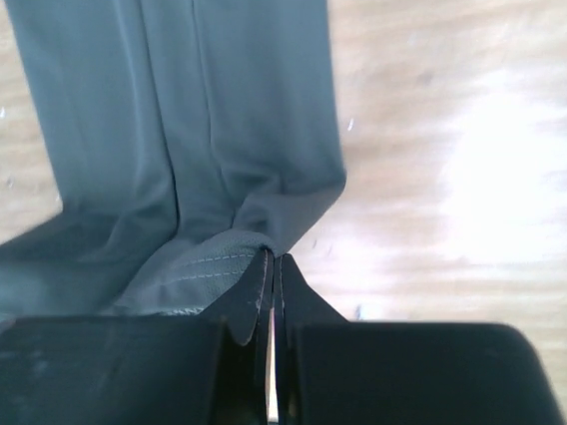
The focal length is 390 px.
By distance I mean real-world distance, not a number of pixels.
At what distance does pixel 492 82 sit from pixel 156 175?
22.2 cm

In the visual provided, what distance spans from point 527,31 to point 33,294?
0.300m

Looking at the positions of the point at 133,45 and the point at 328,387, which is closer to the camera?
the point at 328,387

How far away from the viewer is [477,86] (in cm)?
22.4

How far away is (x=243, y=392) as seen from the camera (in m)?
0.052

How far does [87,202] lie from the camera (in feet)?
0.978

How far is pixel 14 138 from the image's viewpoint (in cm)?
30.2

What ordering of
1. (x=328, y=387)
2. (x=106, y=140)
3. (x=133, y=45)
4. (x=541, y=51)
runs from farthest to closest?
1. (x=106, y=140)
2. (x=133, y=45)
3. (x=541, y=51)
4. (x=328, y=387)

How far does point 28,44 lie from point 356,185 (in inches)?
10.09

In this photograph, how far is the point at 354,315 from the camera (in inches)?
10.82

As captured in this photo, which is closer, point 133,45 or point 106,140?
point 133,45

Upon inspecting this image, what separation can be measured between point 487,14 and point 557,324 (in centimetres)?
19.3

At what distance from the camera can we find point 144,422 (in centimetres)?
2.9

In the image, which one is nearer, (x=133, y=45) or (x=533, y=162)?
(x=533, y=162)

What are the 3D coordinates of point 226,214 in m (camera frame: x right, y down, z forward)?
(-0.040, 0.002, 0.272)

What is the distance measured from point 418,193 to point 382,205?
23mm

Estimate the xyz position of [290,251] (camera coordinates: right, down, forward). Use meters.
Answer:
(0.005, 0.028, 0.274)

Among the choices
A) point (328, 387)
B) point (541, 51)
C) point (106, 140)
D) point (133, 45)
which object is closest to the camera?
point (328, 387)

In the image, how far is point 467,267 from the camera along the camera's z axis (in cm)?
25.0

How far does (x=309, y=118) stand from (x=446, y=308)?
6.09 inches

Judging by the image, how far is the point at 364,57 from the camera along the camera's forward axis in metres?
0.235

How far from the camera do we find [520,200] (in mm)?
233

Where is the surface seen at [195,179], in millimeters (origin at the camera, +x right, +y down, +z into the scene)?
(-62, -23, 273)
